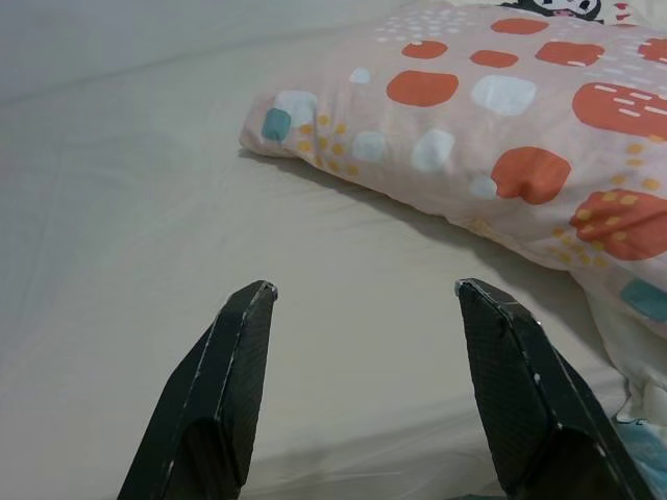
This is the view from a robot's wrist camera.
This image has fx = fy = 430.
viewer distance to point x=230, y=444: 7 cm.
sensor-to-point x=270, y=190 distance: 55 cm.
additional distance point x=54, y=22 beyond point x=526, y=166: 46 cm.
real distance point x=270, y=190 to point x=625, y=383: 43 cm.
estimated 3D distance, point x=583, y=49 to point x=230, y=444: 48 cm.
